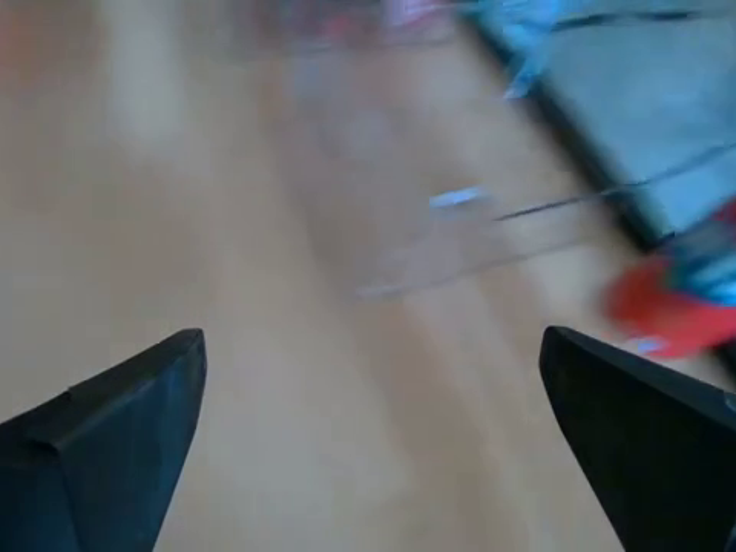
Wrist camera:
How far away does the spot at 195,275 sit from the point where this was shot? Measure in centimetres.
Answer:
28.1 centimetres
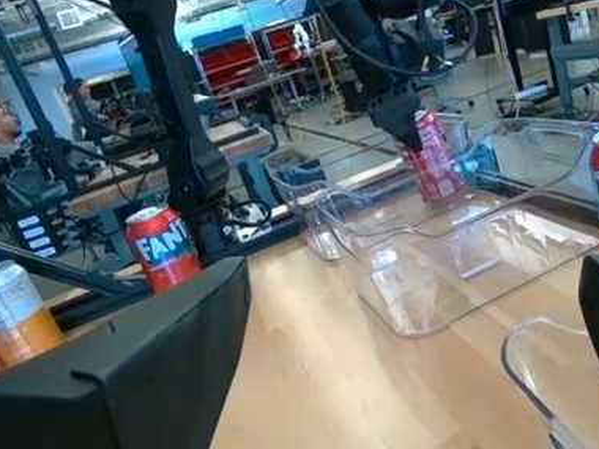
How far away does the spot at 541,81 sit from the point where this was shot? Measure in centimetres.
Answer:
421.2 centimetres
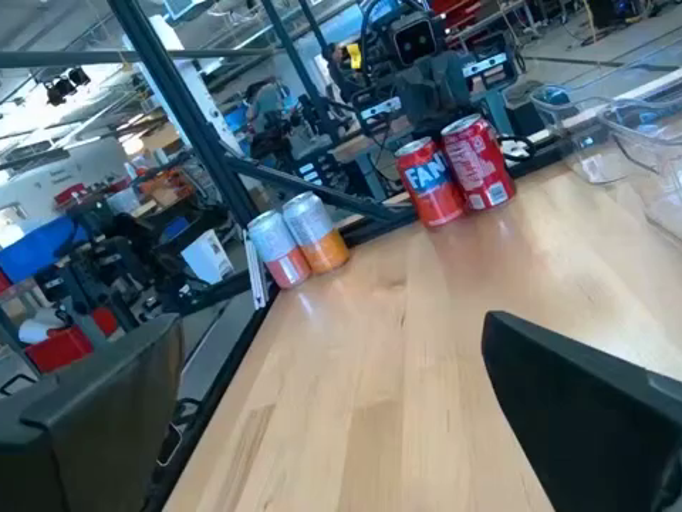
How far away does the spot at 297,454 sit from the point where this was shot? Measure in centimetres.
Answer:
38.9 centimetres
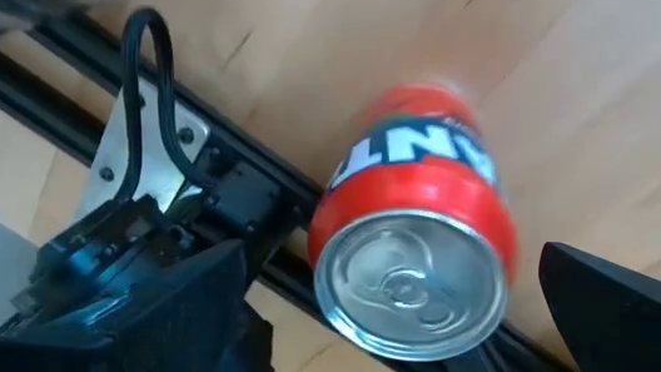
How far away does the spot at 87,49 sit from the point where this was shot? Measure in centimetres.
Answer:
21.2 centimetres
